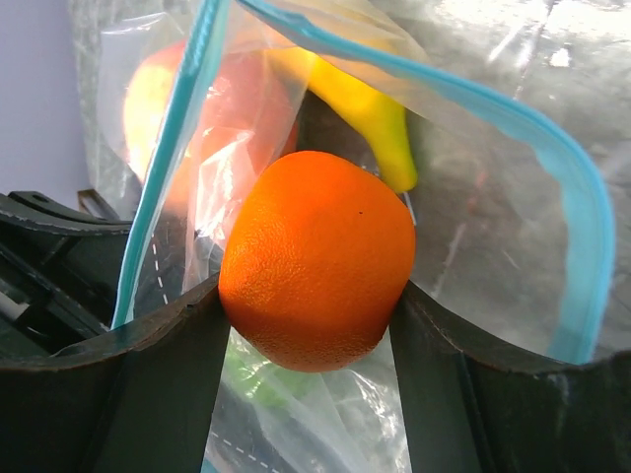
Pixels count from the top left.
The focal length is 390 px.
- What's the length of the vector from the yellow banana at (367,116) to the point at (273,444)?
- 27.8 centimetres
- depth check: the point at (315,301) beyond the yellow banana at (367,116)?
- no
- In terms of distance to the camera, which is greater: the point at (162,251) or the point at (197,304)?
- the point at (162,251)
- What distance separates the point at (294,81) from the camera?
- 15.6 centimetres
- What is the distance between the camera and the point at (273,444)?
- 31.4 centimetres
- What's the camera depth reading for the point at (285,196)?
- 11.6 centimetres
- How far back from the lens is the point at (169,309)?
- 10.4 centimetres
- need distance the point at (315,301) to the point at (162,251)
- 9.5 centimetres
